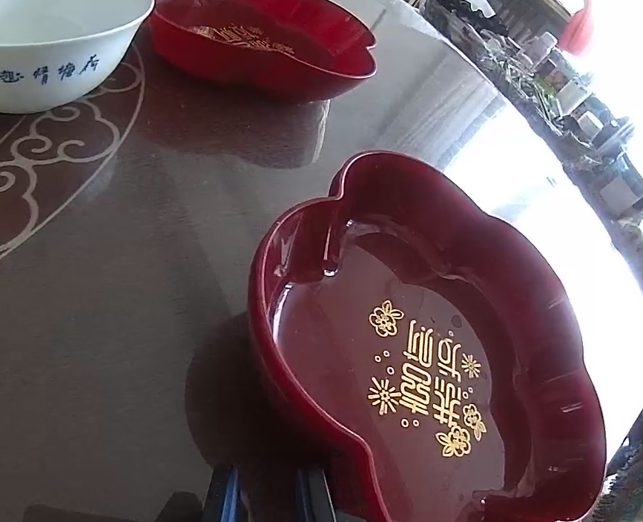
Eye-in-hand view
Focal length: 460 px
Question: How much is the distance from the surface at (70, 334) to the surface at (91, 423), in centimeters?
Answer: 3.3 cm

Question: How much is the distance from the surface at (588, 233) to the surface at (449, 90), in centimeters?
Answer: 20.9 cm

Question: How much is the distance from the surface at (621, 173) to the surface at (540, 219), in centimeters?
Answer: 52.1 cm

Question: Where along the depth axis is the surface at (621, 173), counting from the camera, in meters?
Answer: 0.716 m

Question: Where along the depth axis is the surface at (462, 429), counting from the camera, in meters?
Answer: 0.177 m

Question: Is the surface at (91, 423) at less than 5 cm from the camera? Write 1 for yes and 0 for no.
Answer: 0

